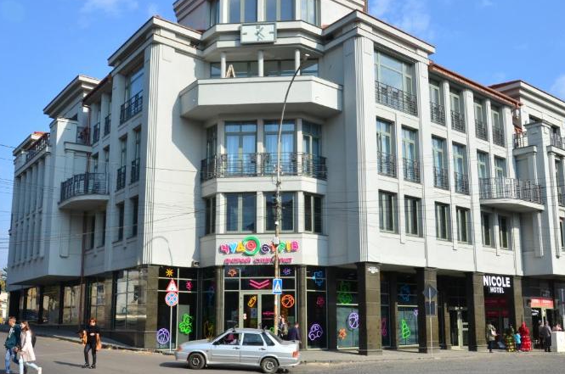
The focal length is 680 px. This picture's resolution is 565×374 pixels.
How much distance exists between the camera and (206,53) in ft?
114

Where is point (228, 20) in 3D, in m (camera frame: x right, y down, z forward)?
(-2.77, -8.48, 34.45)

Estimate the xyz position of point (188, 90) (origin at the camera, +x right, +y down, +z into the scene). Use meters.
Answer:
(-4.67, -4.79, 33.46)

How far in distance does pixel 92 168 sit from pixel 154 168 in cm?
936

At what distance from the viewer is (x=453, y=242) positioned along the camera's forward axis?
3661cm

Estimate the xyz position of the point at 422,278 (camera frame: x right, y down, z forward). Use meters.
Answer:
(7.29, 4.77, 35.05)

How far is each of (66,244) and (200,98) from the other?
1430 centimetres

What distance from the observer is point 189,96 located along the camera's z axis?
33269 mm

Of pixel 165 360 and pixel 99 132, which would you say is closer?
pixel 165 360

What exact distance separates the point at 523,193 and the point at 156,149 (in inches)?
898

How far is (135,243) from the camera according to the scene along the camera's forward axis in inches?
1315

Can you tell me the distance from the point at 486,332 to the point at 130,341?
67.5 feet

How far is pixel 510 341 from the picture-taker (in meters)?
38.0

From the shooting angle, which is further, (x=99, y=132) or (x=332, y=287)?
(x=99, y=132)

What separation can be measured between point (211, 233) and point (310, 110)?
7.73 metres

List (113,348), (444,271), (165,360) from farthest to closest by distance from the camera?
(444,271) → (113,348) → (165,360)

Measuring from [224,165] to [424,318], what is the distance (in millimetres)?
12836

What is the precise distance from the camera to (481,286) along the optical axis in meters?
37.8

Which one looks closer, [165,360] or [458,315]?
[165,360]

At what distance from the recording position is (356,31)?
33.1m

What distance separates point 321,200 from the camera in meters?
33.2

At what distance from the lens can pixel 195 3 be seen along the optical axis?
1451 inches

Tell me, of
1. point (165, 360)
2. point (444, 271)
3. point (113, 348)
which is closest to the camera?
point (165, 360)
